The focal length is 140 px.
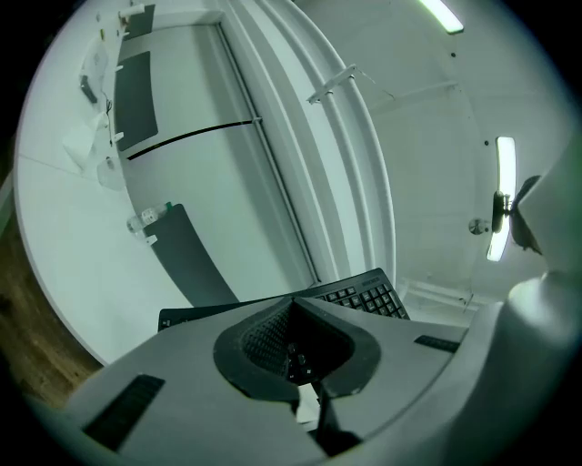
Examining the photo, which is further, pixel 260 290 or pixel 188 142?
pixel 260 290

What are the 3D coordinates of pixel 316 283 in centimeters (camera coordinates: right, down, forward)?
(31.8, 64.4, 164.9)

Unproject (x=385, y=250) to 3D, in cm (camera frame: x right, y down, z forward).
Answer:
(86.9, 17.2, 112.9)

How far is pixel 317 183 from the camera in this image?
3.930 ft

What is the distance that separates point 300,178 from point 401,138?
4.886 feet

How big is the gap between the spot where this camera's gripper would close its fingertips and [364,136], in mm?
1095

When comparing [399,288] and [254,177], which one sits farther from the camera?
[399,288]

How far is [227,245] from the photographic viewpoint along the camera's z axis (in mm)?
1075

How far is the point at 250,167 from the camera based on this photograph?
3.700 feet

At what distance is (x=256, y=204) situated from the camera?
1.187 metres

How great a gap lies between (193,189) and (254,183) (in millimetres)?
506

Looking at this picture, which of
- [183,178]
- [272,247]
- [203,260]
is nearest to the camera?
[203,260]

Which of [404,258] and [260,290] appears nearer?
[260,290]

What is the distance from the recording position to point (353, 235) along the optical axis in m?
1.321

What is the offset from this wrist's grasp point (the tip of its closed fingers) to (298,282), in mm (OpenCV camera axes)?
(73, 520, 1398)

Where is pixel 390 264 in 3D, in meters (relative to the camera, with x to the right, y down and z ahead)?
(0.952, 0.310, 1.140)

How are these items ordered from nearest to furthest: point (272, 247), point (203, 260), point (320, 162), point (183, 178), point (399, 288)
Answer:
point (203, 260), point (183, 178), point (320, 162), point (272, 247), point (399, 288)

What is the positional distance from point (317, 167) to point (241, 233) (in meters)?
0.870

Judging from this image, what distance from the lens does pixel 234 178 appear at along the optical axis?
3.480 ft

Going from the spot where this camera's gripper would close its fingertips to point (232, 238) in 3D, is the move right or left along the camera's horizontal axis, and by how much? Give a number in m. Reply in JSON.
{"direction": "left", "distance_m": 0.502}

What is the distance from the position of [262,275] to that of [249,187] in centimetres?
82.0

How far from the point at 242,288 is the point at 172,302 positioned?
0.662 m

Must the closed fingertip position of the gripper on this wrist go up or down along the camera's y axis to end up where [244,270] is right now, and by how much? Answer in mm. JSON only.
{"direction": "down", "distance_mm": 289}

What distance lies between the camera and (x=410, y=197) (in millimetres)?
1523

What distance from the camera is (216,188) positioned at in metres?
0.993

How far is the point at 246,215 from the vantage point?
1.147 meters

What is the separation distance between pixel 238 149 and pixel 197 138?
357 mm
